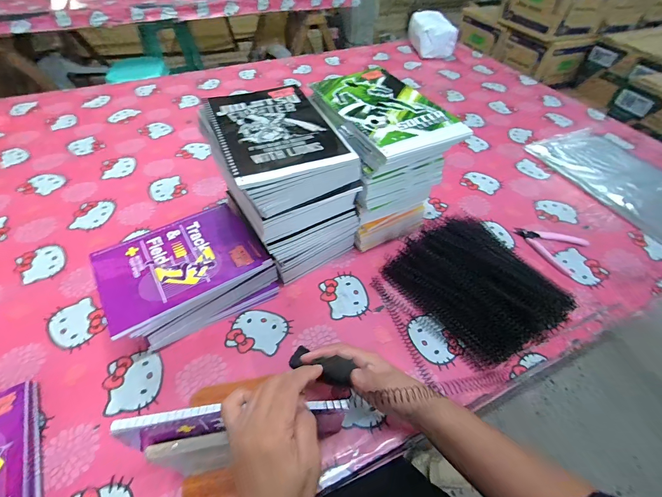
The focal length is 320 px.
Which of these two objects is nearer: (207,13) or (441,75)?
(441,75)

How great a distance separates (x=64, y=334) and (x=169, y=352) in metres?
0.163

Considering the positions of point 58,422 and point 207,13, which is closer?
point 58,422

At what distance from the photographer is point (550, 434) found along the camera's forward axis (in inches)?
46.61

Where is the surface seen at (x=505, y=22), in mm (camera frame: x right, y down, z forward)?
(1129, -1460, 2058)

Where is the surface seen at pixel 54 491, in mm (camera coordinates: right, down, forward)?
(-307, 268, 352)

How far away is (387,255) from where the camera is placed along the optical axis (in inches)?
21.05

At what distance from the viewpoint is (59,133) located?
0.812 meters

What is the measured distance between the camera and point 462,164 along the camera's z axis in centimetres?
76.6

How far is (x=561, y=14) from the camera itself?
1641 millimetres

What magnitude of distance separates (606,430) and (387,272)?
1396 mm

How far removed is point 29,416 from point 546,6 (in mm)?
2589

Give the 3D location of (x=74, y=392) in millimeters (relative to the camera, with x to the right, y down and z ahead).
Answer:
(-338, 189, 419)

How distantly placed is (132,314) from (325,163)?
0.303 m

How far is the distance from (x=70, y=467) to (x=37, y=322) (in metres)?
0.229

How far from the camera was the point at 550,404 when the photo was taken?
123.9 cm

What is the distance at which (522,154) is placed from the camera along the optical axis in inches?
31.43

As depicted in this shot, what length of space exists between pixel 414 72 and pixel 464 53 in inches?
9.46

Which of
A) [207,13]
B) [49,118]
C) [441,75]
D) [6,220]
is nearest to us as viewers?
[6,220]

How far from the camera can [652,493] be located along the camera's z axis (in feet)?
3.837

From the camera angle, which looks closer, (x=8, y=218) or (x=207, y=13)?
(x=8, y=218)

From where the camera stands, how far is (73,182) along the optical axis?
2.262 feet

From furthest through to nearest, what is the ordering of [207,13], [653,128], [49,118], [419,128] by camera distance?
[207,13]
[653,128]
[49,118]
[419,128]
